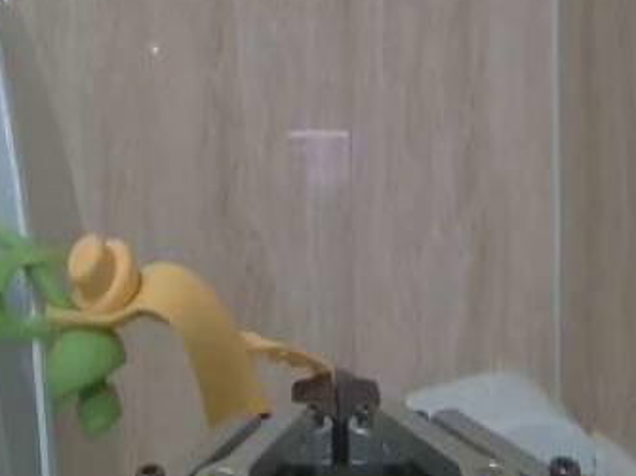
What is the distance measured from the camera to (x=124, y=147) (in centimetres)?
56.2

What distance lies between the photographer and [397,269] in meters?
0.58

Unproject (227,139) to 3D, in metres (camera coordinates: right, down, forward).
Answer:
(-0.083, -0.068, 0.571)

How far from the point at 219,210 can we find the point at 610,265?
0.33 metres

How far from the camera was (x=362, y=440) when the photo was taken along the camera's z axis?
162 mm

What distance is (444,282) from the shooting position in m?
0.58

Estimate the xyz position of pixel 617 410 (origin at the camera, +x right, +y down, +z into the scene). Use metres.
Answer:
(0.230, 0.099, 0.475)

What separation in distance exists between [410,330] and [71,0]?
0.39 meters

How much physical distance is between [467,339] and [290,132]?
0.722ft

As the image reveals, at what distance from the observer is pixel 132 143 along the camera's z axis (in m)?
0.56

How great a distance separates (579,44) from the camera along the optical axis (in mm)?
533

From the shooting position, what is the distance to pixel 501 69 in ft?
1.91

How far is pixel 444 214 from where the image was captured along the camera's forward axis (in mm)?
582

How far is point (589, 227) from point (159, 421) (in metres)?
0.40

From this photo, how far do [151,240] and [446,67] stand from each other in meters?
0.30

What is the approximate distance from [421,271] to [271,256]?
14.1cm

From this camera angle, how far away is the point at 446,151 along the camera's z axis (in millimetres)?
582

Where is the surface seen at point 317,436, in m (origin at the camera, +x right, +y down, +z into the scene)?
(0.000, 0.039, 0.162)
